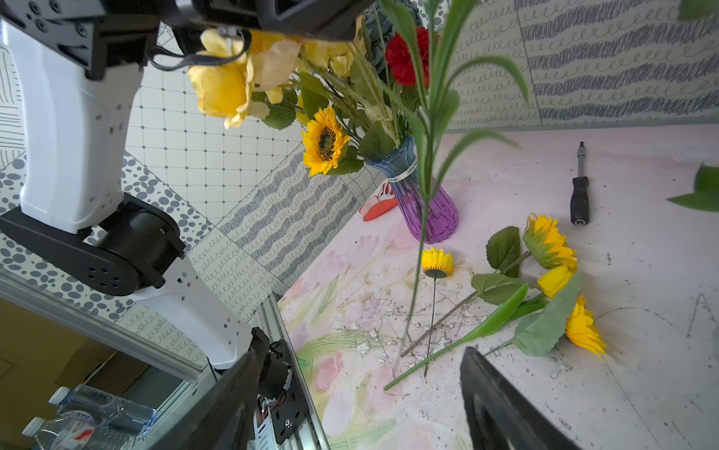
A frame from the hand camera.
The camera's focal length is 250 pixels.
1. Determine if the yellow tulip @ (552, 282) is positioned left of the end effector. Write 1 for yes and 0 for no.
0
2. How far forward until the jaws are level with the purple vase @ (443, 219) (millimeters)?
The purple vase @ (443, 219) is 379 mm ahead.
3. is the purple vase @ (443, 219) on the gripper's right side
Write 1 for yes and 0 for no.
1
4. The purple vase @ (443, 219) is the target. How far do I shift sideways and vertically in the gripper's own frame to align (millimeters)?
Move 166 mm right and 131 mm down.
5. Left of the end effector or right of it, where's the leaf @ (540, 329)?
My answer: right.
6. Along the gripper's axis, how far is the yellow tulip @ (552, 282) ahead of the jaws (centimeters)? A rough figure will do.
It's 20 cm.
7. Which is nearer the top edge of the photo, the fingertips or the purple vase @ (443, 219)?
The purple vase @ (443, 219) is nearer the top of the photo than the fingertips.
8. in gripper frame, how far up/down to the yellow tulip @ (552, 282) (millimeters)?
It's 123 mm down in the gripper's frame.
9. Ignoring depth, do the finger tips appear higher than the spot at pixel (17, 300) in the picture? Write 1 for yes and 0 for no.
0.
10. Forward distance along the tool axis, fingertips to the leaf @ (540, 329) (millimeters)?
That'd be 151 mm.
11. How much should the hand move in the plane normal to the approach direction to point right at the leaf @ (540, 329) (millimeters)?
Go 216 mm right and 152 mm down.
